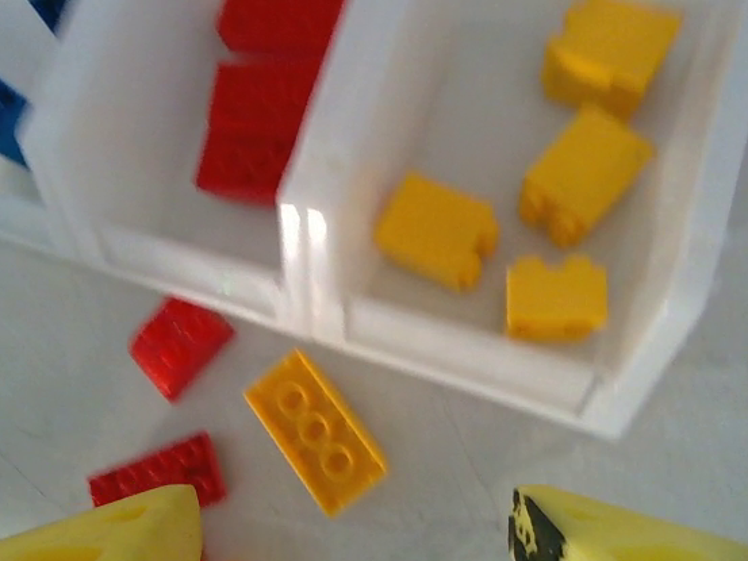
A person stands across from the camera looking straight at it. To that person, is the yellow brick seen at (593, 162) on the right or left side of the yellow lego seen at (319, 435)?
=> left
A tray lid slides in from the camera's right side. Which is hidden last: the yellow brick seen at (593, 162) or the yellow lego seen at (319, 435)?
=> the yellow lego
